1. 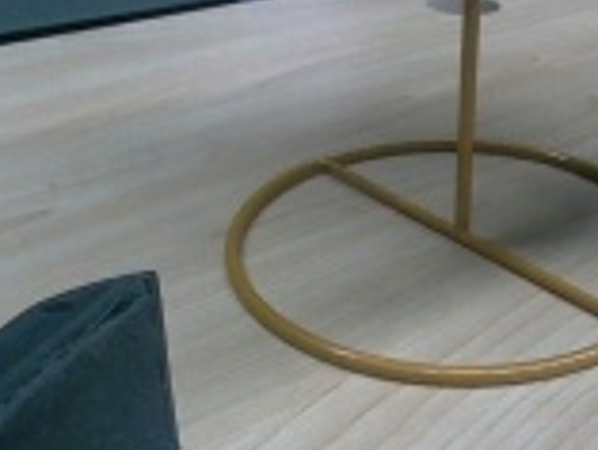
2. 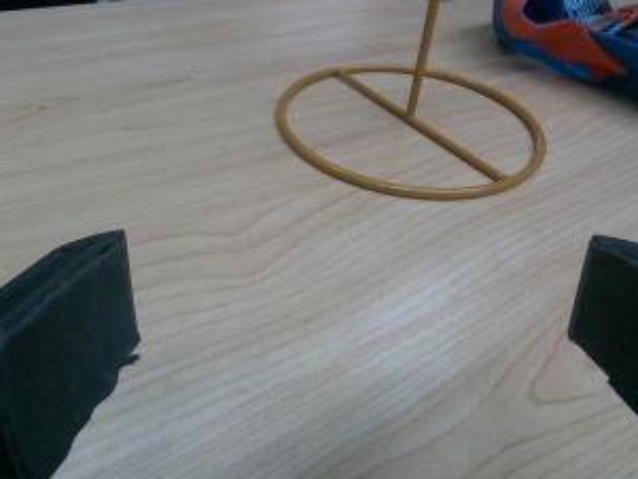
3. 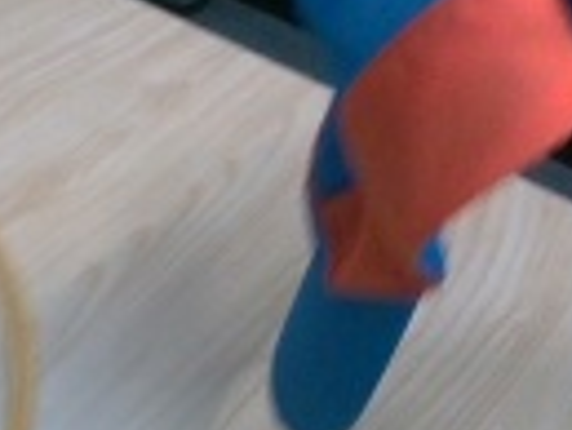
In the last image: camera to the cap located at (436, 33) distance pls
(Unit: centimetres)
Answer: 25.8 cm
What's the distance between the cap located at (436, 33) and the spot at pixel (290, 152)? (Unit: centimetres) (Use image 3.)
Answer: 30.7 cm
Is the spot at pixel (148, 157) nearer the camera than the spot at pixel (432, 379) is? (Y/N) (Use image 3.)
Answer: N
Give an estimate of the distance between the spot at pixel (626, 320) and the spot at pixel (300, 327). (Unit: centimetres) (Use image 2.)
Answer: 10.4 cm
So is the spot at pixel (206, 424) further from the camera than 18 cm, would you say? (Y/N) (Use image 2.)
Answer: N
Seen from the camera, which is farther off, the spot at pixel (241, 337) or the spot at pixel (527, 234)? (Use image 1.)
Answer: the spot at pixel (527, 234)
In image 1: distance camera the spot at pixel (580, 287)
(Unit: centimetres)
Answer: 26.0 cm
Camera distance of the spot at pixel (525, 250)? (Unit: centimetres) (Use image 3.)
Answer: 54.0 cm
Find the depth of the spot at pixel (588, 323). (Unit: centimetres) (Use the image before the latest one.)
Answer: 9.1 cm
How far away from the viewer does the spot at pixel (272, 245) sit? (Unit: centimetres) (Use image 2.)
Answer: 19.5 cm
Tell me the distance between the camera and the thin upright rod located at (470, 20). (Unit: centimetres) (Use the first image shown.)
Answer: 25.4 cm
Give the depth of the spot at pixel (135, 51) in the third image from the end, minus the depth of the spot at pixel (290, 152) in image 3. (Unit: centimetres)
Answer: -7.5 cm
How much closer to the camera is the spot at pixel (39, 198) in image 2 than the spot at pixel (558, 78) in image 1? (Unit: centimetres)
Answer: 22.4 cm
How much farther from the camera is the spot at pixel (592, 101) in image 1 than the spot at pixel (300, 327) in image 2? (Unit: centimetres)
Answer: 23.8 cm
